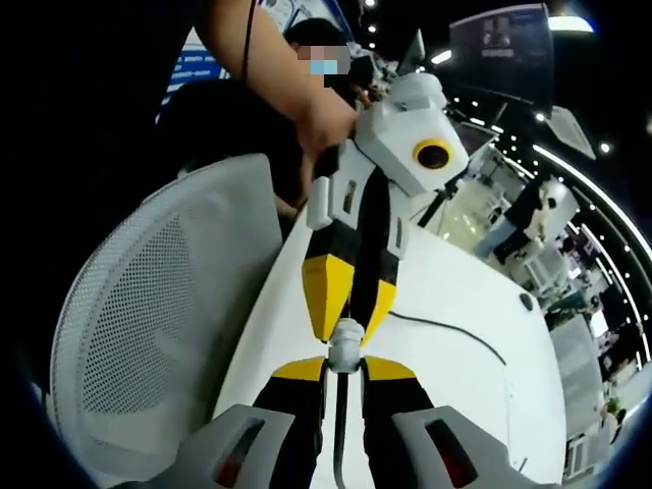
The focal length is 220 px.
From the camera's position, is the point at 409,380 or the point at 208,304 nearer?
the point at 409,380

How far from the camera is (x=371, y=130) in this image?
0.387 ft

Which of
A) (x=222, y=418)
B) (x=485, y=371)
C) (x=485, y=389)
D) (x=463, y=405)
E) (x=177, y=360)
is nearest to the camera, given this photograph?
(x=222, y=418)

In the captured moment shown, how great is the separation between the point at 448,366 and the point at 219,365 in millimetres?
383

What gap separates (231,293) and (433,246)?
1.793 feet

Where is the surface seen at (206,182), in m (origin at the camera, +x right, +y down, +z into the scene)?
(-0.152, -0.083, 0.212)

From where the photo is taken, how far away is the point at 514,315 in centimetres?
54.4

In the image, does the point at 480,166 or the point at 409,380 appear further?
the point at 480,166

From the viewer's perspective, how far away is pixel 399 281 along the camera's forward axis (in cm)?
43.1

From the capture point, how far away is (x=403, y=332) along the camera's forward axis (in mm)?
345

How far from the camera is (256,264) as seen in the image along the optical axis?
330mm

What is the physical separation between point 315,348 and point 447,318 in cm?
30.5

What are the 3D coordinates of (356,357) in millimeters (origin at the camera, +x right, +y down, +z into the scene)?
(11, 58, 110)

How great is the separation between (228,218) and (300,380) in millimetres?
246

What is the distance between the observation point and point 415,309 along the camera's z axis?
0.394 m

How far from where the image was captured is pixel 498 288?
24.01 inches

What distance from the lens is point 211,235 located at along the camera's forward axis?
0.240 metres

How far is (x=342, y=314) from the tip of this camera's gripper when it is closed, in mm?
25

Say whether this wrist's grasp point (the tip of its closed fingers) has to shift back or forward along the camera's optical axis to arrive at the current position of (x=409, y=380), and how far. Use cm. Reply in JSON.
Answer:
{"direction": "back", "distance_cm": 5.0}

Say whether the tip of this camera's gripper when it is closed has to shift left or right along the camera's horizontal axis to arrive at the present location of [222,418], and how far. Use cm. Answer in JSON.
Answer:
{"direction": "left", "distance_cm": 3.9}

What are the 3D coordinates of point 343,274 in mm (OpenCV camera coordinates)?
(5, 12, 121)

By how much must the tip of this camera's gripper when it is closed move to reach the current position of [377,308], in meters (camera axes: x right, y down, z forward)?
(0.024, -0.025, 0.013)

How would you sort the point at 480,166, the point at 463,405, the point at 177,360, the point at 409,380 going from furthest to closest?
the point at 480,166
the point at 463,405
the point at 177,360
the point at 409,380

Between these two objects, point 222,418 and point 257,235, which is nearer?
point 222,418

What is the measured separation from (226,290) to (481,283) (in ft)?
2.261

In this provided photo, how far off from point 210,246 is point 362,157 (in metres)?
0.213

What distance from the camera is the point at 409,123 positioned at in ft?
0.341
